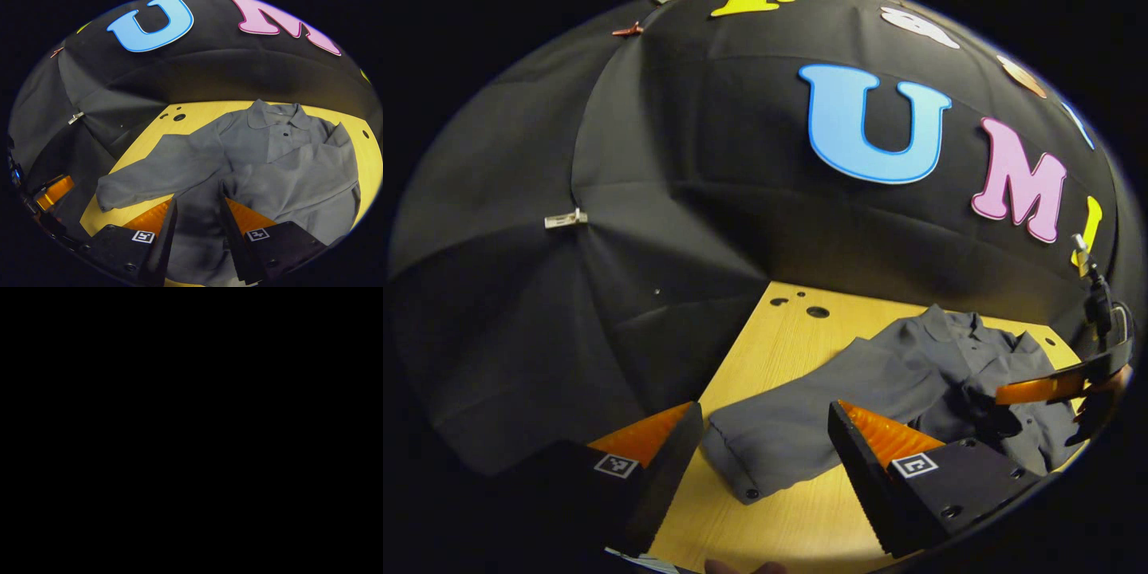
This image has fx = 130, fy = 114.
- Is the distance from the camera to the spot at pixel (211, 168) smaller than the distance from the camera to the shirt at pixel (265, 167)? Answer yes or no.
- No
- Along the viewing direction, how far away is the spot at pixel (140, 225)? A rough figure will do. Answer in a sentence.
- Seen from the camera, the spot at pixel (140, 225) lies at a depth of 8 centimetres.
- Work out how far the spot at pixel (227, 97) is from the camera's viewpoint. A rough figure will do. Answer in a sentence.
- Seen from the camera, the spot at pixel (227, 97) lies at a depth of 48 centimetres.
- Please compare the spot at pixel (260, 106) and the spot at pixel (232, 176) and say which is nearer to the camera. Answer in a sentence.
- Of the spot at pixel (260, 106) and the spot at pixel (232, 176), nearest the camera position is the spot at pixel (232, 176).
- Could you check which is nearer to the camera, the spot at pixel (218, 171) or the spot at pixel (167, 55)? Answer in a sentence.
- Between the spot at pixel (218, 171) and the spot at pixel (167, 55), the one more in the foreground is the spot at pixel (218, 171).
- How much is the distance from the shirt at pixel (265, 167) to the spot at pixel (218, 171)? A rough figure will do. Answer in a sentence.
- The distance of the shirt at pixel (265, 167) from the spot at pixel (218, 171) is about 10 centimetres.
